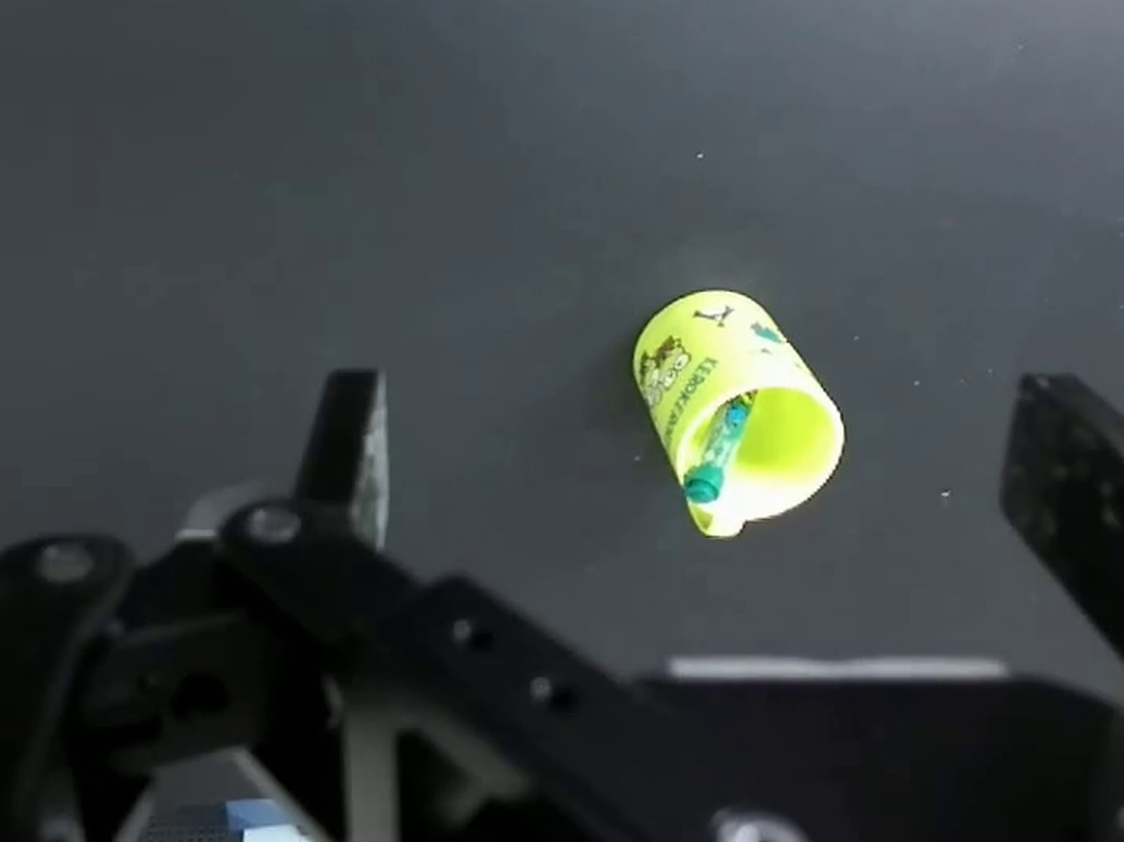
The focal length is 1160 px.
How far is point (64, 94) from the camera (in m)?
0.547
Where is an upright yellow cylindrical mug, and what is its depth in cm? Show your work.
Location: (688, 354)
Edges: (693, 292), (784, 511)
Apparent size = sqrt((784 - 693)^2 + (511 - 292)^2) = 237 px
True size: about 12.5 cm
Distance = focal length * true size / apparent size = 1160 * 12.5 / 237 = 61.2 cm
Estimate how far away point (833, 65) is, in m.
0.595
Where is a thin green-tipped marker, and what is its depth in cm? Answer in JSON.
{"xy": [722, 446], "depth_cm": 58.8}
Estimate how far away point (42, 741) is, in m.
0.086
